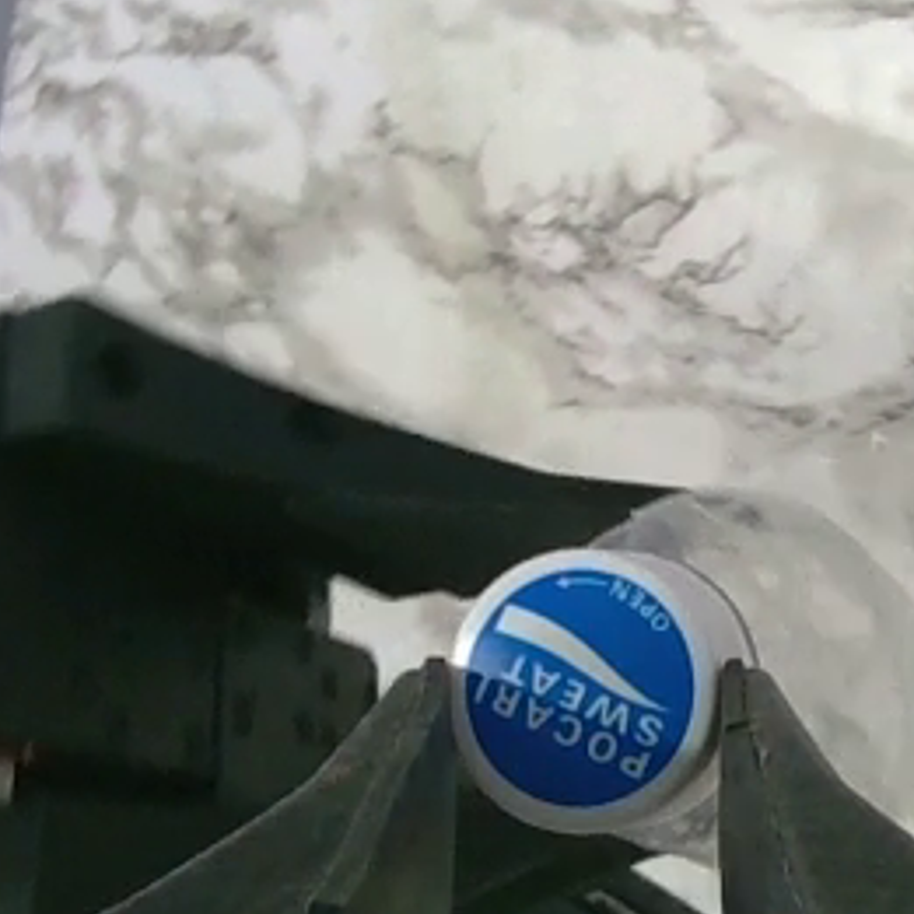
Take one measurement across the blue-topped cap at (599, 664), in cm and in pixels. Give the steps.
Physical size ≈ 2.9 cm
Opposite edges: (550, 827), (633, 556)
Size in pixels = √((633 - 550)² + (827 - 556)²) = 283 px
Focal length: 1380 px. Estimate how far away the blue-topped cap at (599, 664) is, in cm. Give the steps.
Distance = focal length × physical size / size in pixels = 1380 × 2.9 / 283 = 14.1 cm
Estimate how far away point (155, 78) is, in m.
0.59
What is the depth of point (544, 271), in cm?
48.6
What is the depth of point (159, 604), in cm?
20.6
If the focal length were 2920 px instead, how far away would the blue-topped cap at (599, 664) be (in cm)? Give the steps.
Distance = focal length × physical size / size in pixels = 2920 × 2.9 / 283 = 29.9 cm
